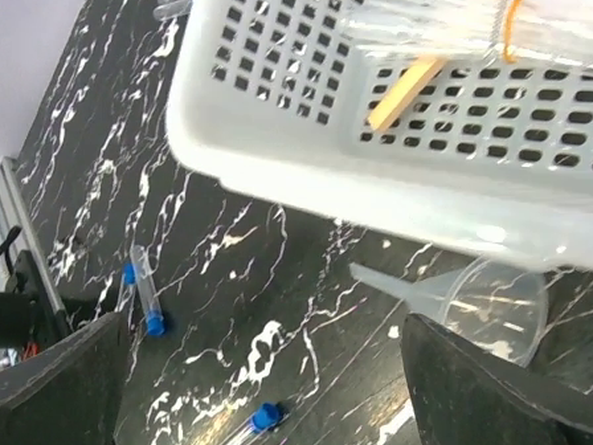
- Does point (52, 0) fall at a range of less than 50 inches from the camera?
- yes
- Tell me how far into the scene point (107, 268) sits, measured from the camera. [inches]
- approximately 19.3 inches
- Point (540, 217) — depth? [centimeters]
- approximately 14.0 centimeters
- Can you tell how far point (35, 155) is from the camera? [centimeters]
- approximately 67.2 centimeters
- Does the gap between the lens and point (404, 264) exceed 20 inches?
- no
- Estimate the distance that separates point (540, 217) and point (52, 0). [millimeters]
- approximately 706 millimeters
